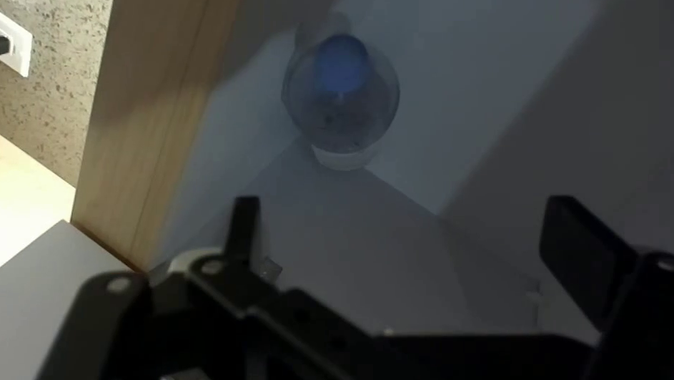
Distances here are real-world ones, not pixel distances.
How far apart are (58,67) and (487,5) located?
1.833ft

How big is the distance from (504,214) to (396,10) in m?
0.230

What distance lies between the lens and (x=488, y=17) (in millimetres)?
458

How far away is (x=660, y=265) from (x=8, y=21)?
791mm

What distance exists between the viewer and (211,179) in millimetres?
360

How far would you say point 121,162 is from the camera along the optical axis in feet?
1.021

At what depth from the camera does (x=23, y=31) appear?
67.4 centimetres

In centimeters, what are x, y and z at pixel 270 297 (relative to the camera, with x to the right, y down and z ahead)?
(-1.3, 2.0, 9.9)

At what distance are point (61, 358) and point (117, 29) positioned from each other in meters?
0.223

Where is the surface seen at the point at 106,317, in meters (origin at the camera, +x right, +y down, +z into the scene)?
(-0.043, 0.024, 0.096)

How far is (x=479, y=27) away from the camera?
46.4 centimetres

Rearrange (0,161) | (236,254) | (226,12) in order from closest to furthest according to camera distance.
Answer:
1. (236,254)
2. (226,12)
3. (0,161)

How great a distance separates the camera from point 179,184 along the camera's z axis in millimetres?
305

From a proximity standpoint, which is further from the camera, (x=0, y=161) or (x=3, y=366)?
(x=0, y=161)

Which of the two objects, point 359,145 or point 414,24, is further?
point 414,24

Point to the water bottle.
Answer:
(342,114)

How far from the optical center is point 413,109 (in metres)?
0.525

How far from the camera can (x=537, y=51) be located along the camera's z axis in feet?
1.501
